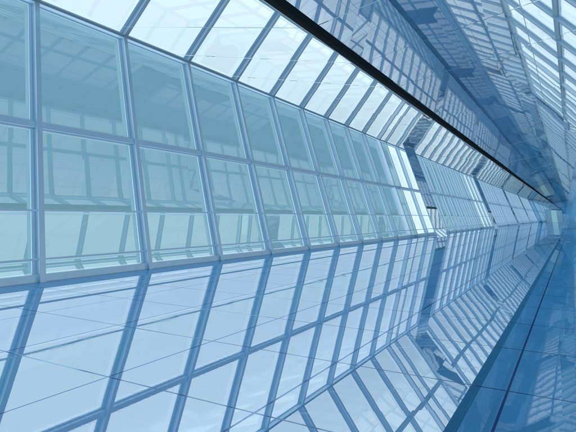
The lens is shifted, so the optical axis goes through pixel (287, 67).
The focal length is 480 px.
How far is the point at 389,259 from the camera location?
1029 centimetres

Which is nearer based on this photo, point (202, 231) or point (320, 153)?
point (320, 153)

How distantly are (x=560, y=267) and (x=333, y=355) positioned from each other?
7.77 meters

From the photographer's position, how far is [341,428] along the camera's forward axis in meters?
2.11

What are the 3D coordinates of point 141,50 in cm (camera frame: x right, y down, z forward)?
(-1694, -199, 5504)

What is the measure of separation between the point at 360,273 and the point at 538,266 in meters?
3.80

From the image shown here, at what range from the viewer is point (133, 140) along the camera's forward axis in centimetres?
908

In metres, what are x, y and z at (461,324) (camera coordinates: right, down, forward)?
(1.52, 2.25, 4.17)

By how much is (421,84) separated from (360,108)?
402cm

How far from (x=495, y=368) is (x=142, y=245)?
670cm

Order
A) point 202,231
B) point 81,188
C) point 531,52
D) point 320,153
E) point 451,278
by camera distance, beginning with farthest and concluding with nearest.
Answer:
point 81,188
point 202,231
point 320,153
point 531,52
point 451,278

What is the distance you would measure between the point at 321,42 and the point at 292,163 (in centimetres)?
3233

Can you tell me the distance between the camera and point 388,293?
19.1 feet

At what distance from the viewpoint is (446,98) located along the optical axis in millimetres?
11724

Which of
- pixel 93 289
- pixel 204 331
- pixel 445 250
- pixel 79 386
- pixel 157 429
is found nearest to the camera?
pixel 157 429

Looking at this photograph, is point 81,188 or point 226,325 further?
point 81,188

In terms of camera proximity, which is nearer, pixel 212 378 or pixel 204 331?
pixel 212 378

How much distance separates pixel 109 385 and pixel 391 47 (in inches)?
258

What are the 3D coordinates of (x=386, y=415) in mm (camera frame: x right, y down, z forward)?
(467, 1646, 2254)

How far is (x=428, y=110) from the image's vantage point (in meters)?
13.2

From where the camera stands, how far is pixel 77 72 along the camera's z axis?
56.4 meters

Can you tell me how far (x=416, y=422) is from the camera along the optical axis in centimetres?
218

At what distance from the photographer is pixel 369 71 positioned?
370 inches
